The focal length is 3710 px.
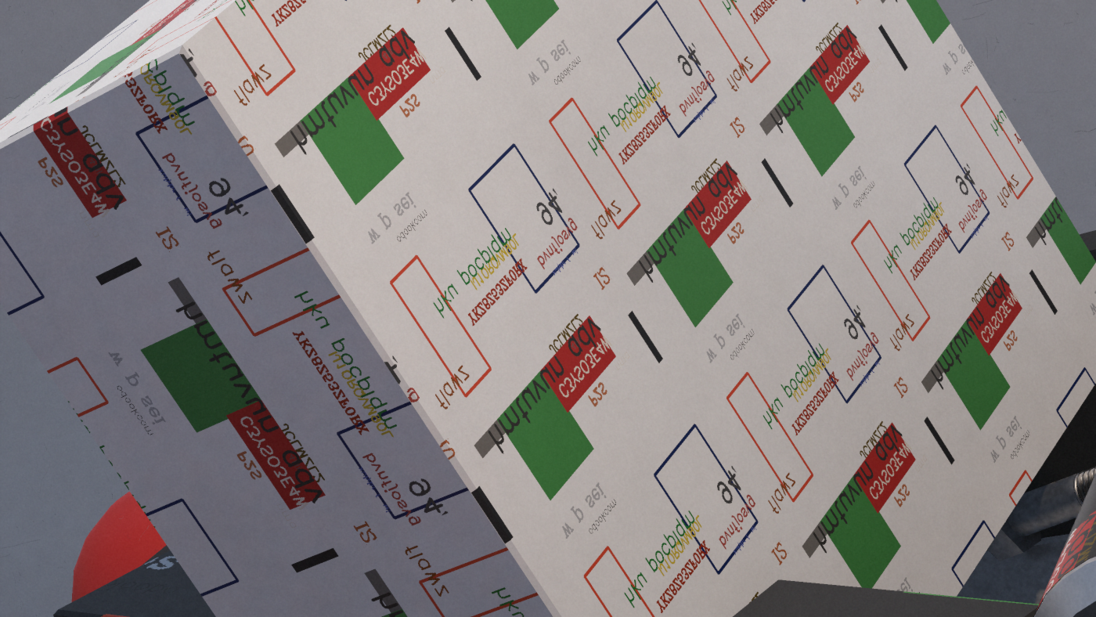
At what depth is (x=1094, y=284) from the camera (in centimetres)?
73.2

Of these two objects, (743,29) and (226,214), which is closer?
(226,214)

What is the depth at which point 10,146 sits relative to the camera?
0.58 metres

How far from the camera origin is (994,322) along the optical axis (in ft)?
2.30

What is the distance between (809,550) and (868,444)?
3.1cm

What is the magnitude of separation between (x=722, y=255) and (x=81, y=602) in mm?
140

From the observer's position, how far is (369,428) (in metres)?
0.58

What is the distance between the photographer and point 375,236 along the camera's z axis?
0.58 metres

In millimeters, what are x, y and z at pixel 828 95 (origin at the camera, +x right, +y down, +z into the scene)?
(52, -39, 683)

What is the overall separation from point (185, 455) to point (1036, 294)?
0.19 m

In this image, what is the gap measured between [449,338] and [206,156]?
4.9cm

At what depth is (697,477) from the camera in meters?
0.62

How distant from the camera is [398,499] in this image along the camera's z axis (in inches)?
22.90

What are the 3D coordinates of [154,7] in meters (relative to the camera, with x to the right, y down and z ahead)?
(-0.067, -0.051, 0.634)

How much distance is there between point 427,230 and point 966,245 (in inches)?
5.98

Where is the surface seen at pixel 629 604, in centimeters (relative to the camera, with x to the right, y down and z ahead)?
(1.3, 4.7, 59.3)

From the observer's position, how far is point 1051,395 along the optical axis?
2.319 ft

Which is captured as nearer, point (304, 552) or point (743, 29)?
point (304, 552)

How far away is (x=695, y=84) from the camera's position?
0.65 meters

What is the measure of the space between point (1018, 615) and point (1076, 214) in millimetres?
493

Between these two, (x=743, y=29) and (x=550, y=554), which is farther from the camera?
(x=743, y=29)
